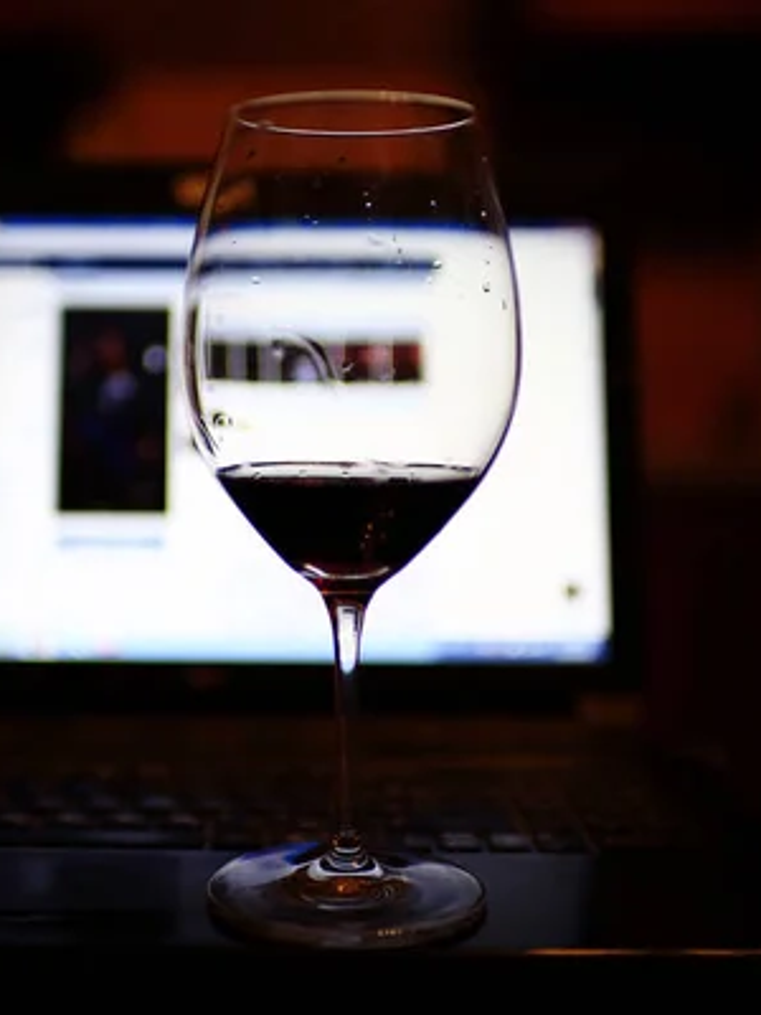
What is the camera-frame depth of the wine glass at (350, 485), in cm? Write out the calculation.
Opposite edges: (350, 91), (350, 948)
Actual span across the line of sight ≈ 28.2 cm
Span in pixels = 948 − 91 = 857 px
Focal length ≈ 1500 px
Distance = focal length × actual span / span in pixels = 1500 × 28.2 / 857 = 49.4 cm
